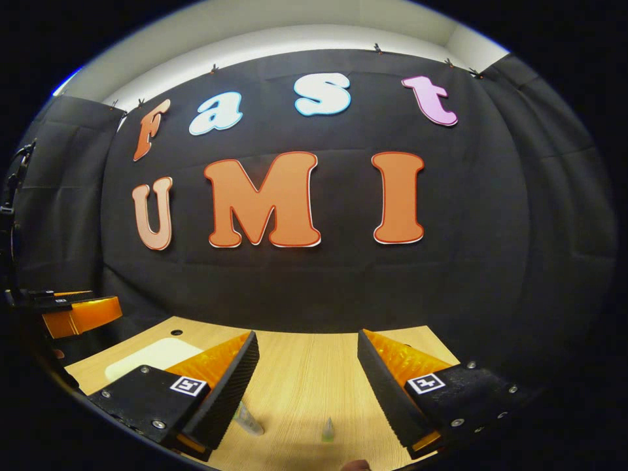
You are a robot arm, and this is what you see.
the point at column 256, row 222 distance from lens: 59.6 centimetres.
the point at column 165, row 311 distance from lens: 71.5 centimetres.
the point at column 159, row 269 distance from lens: 66.4 centimetres.
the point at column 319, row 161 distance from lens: 55.2 centimetres.
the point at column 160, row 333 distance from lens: 57.1 centimetres.
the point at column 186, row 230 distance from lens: 62.5 centimetres.
